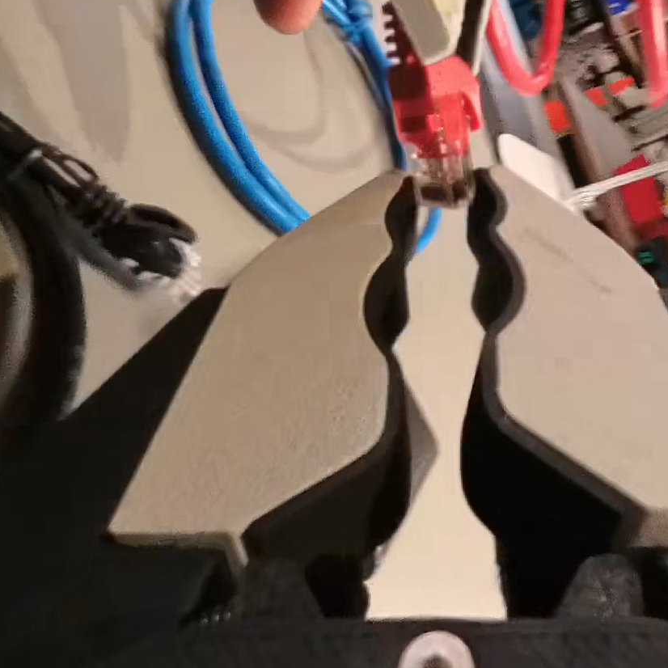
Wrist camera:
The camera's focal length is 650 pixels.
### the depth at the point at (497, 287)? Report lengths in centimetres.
9.6

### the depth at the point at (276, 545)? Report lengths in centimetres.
7.1

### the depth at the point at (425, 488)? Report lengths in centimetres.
25.3

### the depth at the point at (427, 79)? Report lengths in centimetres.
10.6

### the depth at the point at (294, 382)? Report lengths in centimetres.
8.4

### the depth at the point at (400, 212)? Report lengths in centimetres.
11.9

